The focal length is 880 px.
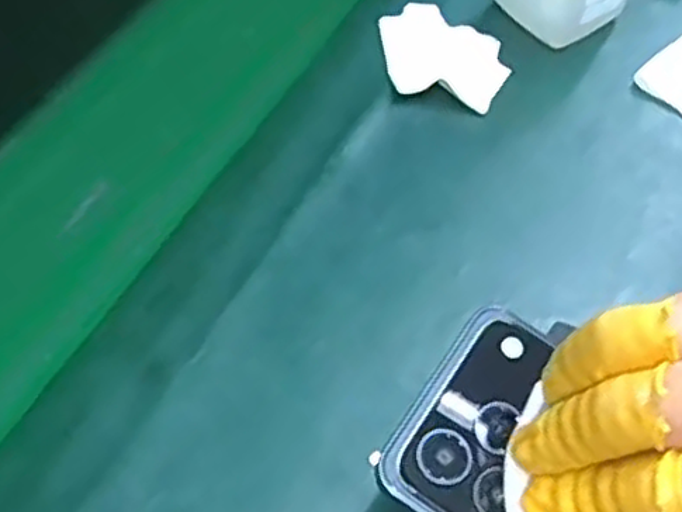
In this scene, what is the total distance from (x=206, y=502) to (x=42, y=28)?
65.2 cm

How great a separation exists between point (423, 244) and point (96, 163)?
15.2cm

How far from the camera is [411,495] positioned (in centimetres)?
26.3

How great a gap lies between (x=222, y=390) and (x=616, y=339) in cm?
16.1

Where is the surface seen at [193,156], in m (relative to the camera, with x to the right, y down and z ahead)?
(-0.067, -0.045, 0.404)

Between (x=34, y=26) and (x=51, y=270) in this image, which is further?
(x=34, y=26)

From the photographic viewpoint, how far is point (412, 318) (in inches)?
14.11

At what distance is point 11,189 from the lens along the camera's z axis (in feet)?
1.304

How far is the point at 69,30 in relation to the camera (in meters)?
0.846

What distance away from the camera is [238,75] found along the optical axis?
42.6 centimetres

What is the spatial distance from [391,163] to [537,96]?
85 millimetres

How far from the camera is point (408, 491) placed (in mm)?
264

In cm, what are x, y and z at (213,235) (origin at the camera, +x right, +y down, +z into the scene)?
(-5.5, -0.9, 38.3)

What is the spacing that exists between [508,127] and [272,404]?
17.5cm

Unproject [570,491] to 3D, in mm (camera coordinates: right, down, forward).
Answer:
(64, 66, 243)

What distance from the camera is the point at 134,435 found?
1.069 ft

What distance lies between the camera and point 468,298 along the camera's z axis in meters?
0.365

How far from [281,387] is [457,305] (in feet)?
0.268

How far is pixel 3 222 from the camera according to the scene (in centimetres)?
38.9
